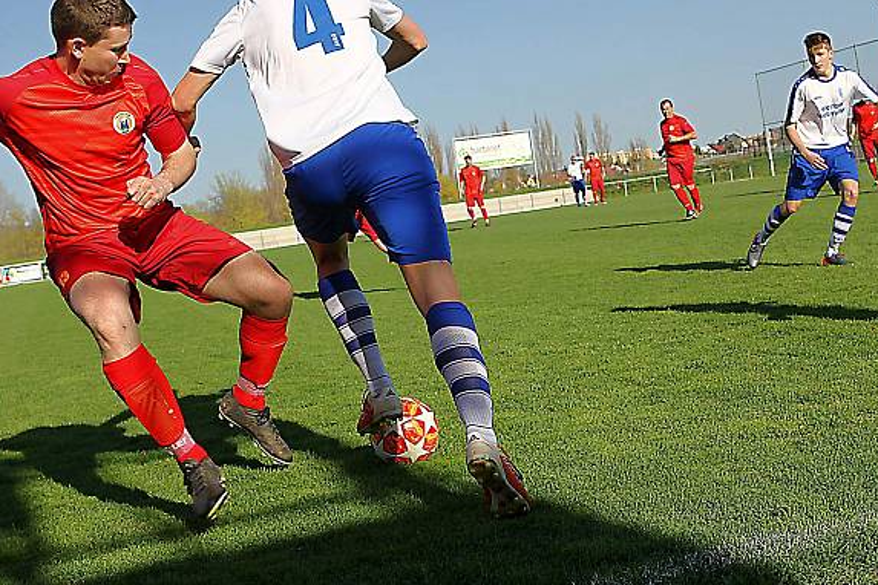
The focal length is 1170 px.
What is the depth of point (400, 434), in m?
4.64
